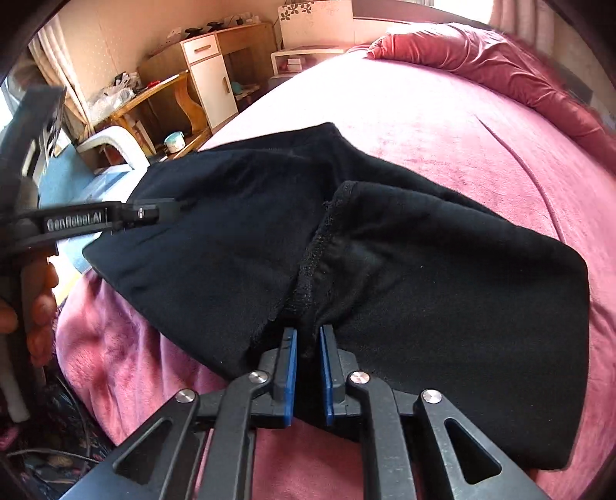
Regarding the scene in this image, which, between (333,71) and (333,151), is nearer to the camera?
(333,151)

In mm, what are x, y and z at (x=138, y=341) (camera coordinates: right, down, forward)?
(-145, 63, 160)

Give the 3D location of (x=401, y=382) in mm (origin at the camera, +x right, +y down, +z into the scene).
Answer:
(52, 62, 110)

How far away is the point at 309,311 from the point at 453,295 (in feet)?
0.288

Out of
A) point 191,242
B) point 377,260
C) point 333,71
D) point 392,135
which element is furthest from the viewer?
point 333,71

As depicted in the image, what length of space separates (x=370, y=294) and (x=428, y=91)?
541mm

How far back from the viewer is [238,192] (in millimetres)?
209

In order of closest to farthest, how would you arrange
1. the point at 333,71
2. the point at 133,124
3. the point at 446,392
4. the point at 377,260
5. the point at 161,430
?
the point at 161,430, the point at 446,392, the point at 377,260, the point at 333,71, the point at 133,124

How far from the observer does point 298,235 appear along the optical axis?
0.175m

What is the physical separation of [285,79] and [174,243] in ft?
5.265

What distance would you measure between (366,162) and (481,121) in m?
0.356

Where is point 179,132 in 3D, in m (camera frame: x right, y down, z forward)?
(-0.661, -0.716, 0.964)

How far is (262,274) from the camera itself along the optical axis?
16.1 centimetres

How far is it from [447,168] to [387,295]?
0.628 feet

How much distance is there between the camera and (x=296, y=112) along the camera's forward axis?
32.8 cm

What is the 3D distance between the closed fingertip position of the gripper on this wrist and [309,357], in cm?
1.5

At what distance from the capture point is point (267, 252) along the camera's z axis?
0.170 meters

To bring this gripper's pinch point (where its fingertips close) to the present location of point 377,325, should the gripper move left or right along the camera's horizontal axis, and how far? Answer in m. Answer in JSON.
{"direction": "right", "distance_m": 0.039}

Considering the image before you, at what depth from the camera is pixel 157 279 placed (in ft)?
0.539

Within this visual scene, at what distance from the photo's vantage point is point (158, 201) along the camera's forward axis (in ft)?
0.513

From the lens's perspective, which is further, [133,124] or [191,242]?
[133,124]

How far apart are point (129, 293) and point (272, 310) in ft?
0.420

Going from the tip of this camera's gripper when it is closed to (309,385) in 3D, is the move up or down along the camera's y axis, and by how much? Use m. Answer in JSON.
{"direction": "down", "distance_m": 0.025}

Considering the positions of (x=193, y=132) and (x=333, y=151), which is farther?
(x=193, y=132)

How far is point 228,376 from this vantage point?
0.123m

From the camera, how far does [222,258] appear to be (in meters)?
0.172

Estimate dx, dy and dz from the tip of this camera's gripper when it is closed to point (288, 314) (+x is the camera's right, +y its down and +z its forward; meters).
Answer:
(-0.010, -0.011, 0.001)
